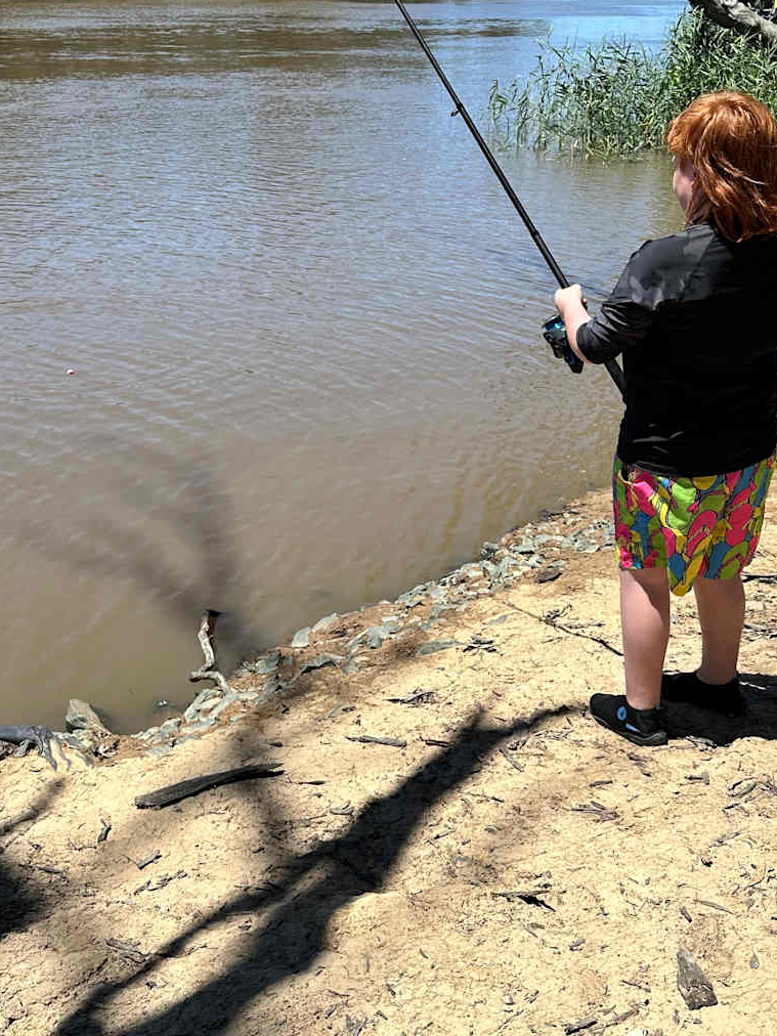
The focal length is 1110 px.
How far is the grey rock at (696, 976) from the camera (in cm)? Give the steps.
Endpoints: (679, 949), (709, 1006)
Physical size: about 12.3 cm
Size in pixels = sqrt((709 - 679)^2 + (1006 - 949)^2) = 64 px
Depth = focal length * physical size / size in pixels = 1110 * 12.3 / 64 = 213.3 cm
